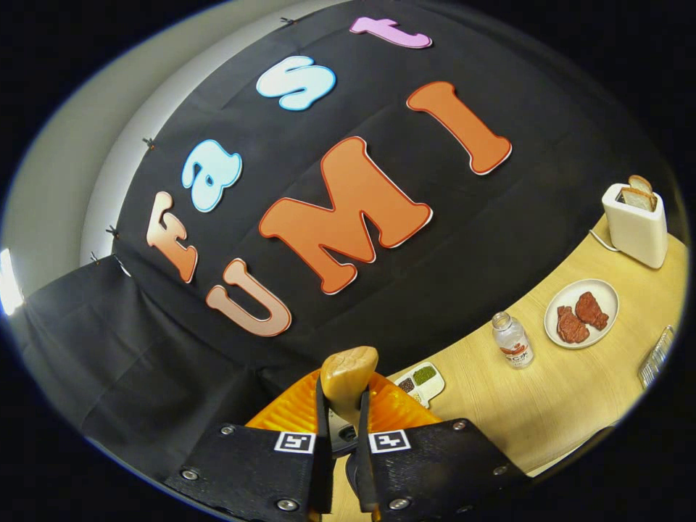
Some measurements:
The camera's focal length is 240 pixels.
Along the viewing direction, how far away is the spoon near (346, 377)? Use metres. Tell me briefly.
Roughly 0.121 m.
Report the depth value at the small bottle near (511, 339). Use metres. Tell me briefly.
The depth is 0.330 m.
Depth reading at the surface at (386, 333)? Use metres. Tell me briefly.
Maybe 0.680 m.
